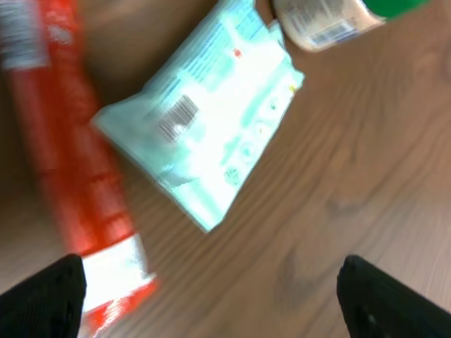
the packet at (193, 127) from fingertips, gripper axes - 1 centimeter to the left, then 1 centimeter up, then 8 centimeters forward.
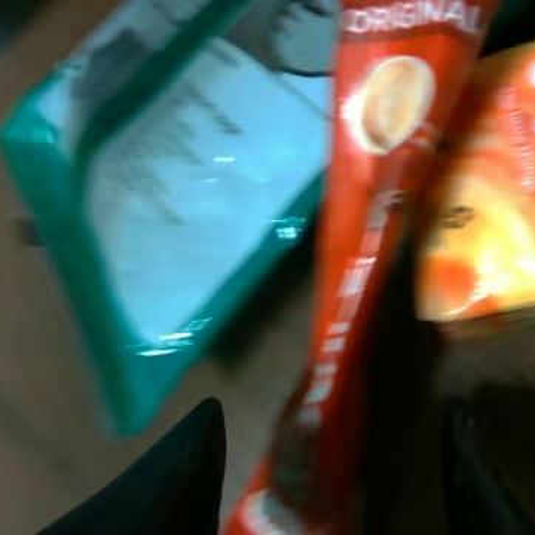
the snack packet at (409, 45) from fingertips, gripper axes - 1 centimeter to the right, then 7 centimeters up, then 2 centimeters forward.
